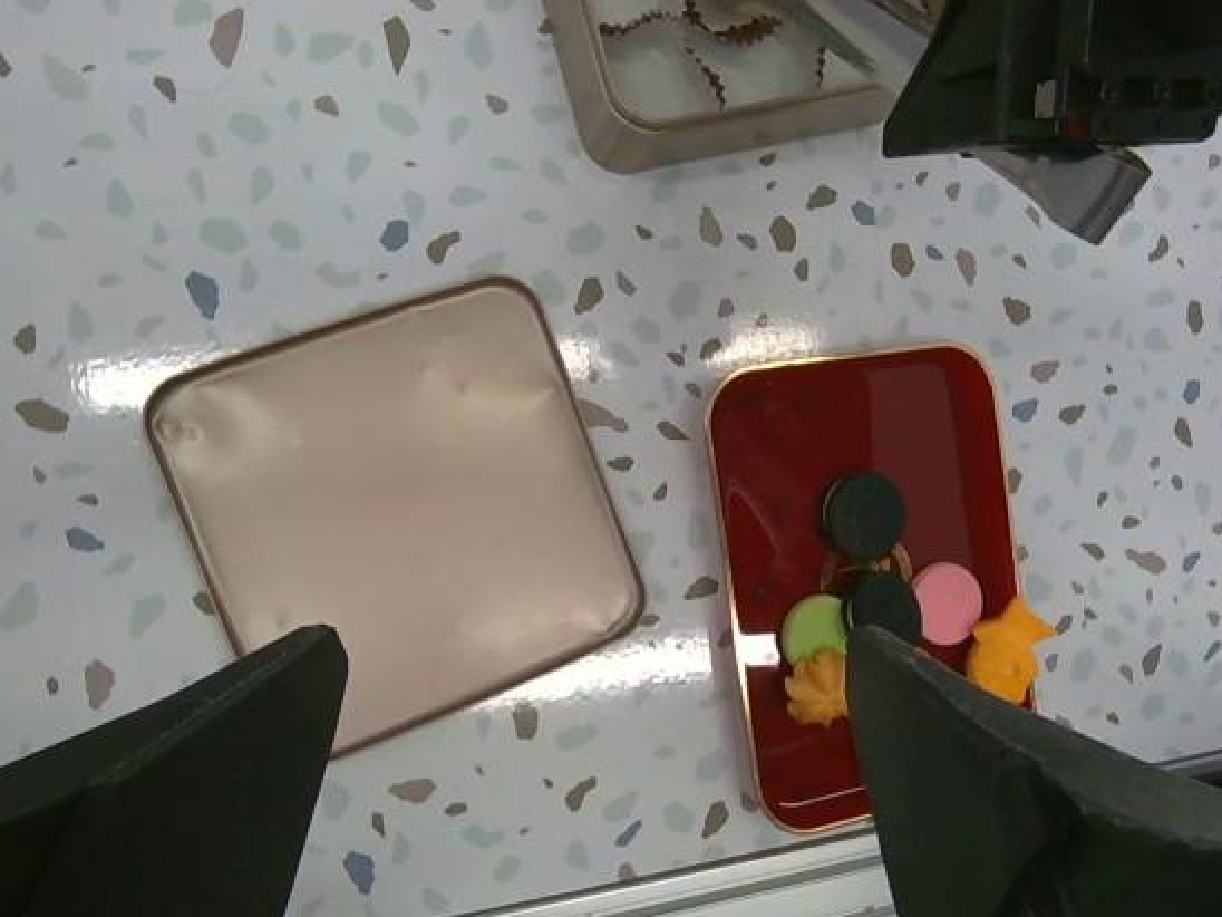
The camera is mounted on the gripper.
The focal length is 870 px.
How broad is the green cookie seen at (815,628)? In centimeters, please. 3.3
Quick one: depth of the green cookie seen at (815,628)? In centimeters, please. 45.0
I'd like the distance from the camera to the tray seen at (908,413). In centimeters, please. 47.3
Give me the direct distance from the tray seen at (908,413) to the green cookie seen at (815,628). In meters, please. 0.128
